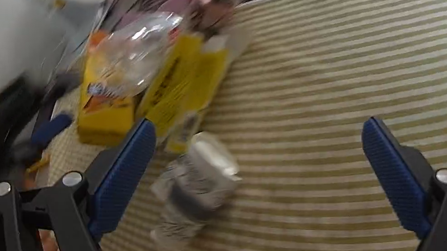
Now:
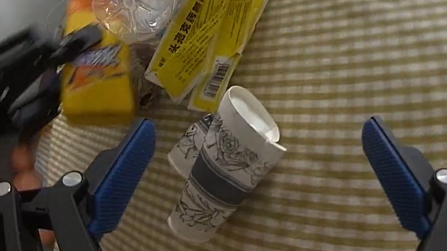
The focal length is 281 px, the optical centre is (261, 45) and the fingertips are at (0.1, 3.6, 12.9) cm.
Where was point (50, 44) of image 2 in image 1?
[42, 89]
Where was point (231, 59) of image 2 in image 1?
[198, 112]
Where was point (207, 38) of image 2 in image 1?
[180, 96]
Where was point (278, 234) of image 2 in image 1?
[237, 246]
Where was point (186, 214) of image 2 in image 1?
[165, 226]
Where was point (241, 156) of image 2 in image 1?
[204, 183]
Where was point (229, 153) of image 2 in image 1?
[194, 181]
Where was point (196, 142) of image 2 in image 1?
[172, 175]
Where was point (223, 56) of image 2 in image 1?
[193, 110]
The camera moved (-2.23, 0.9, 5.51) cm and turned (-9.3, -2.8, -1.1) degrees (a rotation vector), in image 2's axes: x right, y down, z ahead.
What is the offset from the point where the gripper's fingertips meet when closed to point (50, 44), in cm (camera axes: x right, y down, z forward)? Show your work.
Match in image 1: (42, 89)
Lens distortion: too large to triangulate
Depth ≈ 15.3 cm
Right of the camera ≈ -14.5 cm
Down from the camera ≈ -0.1 cm
Offset = (right, down, depth) - fingertips = (-14.5, -0.1, 15.3) - (0.1, 3.6, 12.9) = (-14.6, -3.7, 2.4) cm
Would closing now pinch that exact spot? no
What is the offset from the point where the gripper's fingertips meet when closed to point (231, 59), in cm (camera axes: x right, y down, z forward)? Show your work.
Match in image 1: (198, 112)
Lens distortion: too large to triangulate
Depth ≈ 21.3 cm
Right of the camera = (x - centre x) × depth / focal length = (231 - 261) × 21.3 / 281 = -2.3 cm
Down from the camera = (y - centre y) × depth / focal length = (59 - 45) × 21.3 / 281 = 1.1 cm
Offset = (right, down, depth) - fingertips = (-2.3, 1.1, 21.3) - (0.1, 3.6, 12.9) = (-2.4, -2.5, 8.4) cm
Would closing now pinch that exact spot? no
